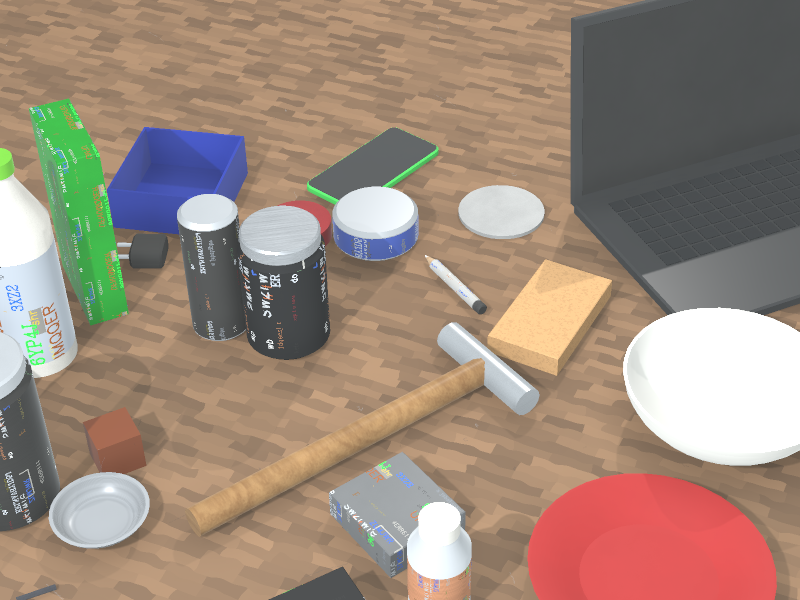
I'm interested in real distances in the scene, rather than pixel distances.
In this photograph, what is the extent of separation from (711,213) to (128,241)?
0.586 metres

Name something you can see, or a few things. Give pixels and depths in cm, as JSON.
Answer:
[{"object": "bowl", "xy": [99, 510], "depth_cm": 112.6}, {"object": "box", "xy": [550, 317], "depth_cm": 127.4}]

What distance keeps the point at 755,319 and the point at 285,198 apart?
1.654ft

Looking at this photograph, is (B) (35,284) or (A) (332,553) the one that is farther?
(B) (35,284)

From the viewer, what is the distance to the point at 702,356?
4.063 feet

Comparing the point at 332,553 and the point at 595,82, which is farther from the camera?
the point at 595,82

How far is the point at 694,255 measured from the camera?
1354mm

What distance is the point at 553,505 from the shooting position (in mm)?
1102

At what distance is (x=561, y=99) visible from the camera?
159.9 cm

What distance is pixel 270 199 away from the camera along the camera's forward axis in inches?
57.39

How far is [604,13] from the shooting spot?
1323 mm

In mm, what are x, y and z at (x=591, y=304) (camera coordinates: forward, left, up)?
(1287, -176, -4)

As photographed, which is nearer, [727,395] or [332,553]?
[332,553]

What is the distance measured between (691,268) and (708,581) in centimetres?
37.2

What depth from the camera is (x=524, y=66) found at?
65.20 inches

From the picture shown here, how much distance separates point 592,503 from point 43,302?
497 millimetres

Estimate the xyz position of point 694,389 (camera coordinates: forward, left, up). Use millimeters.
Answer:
(1223, -257, -78)

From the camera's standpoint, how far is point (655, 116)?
4.619 ft
